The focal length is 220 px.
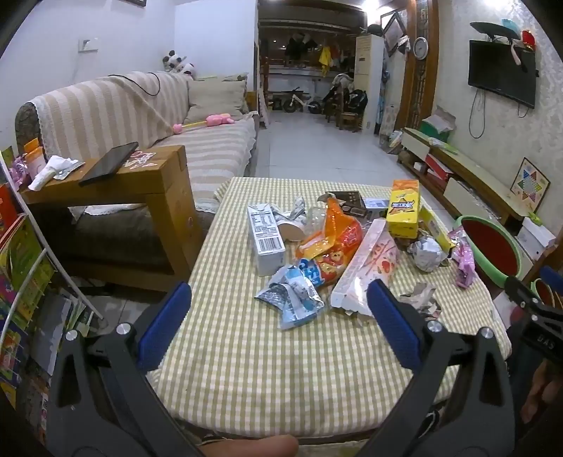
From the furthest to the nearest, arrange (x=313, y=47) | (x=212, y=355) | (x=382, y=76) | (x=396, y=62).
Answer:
(x=313, y=47), (x=382, y=76), (x=396, y=62), (x=212, y=355)

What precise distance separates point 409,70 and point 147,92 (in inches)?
109.92

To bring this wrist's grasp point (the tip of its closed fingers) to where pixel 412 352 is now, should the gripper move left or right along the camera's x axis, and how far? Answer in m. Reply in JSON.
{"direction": "right", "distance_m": 0.049}

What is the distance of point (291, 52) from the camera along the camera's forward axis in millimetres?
3353

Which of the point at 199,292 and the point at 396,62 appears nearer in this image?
the point at 199,292

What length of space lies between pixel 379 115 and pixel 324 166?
1.956 metres

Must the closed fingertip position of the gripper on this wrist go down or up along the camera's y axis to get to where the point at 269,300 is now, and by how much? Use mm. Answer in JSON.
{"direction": "down", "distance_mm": 65}

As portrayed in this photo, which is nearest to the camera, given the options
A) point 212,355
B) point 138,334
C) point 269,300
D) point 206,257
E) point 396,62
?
point 138,334

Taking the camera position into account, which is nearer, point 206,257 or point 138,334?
point 138,334

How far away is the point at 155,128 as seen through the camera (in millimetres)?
1017

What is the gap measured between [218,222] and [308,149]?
1.907 metres

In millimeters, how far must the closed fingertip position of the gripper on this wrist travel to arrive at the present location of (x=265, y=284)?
175

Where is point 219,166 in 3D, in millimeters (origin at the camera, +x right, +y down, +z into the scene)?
(-222, -197, 752)

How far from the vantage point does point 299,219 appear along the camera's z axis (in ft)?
1.143

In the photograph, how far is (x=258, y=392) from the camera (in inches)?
6.88

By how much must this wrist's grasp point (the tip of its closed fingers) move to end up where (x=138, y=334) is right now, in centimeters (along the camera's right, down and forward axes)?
(-5.4, 0.9, -6.9)

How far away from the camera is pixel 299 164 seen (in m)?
1.782

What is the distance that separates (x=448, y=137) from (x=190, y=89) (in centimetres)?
240.1

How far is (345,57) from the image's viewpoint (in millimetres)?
3421

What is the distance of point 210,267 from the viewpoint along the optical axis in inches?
12.39

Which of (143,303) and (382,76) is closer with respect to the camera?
(143,303)

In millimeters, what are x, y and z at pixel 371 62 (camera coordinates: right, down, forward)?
(1304, -2296, 2308)

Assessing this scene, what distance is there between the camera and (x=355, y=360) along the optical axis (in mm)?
205

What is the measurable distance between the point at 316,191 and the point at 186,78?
5.419ft

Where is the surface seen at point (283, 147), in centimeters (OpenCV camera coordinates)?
(2.8, -74.7, 213.6)

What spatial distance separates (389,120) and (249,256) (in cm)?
318.0

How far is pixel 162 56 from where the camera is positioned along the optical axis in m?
1.296
